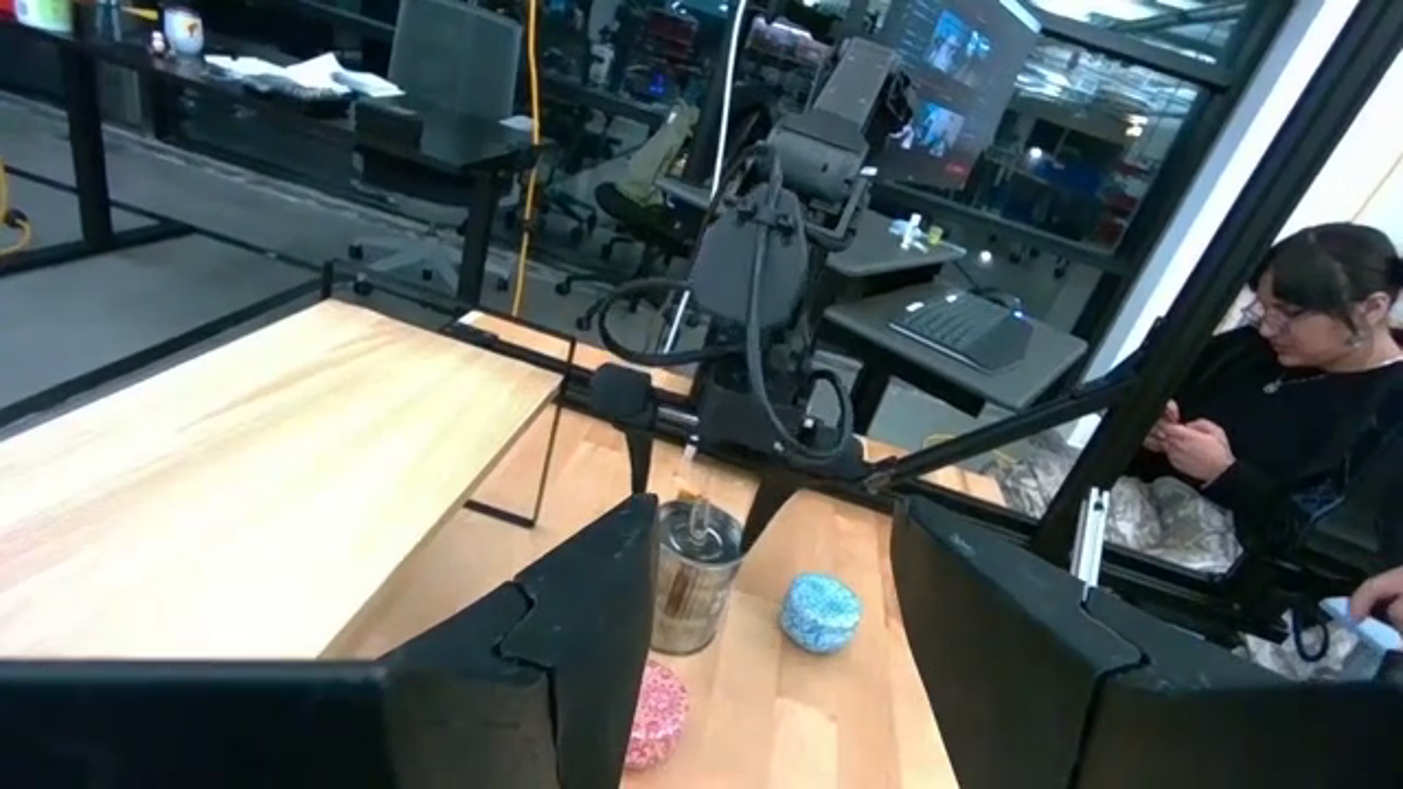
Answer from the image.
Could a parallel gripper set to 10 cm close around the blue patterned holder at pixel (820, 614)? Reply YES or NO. YES
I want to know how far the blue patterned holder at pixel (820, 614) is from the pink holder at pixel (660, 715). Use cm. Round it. 17 cm
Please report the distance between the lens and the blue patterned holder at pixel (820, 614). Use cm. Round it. 56 cm
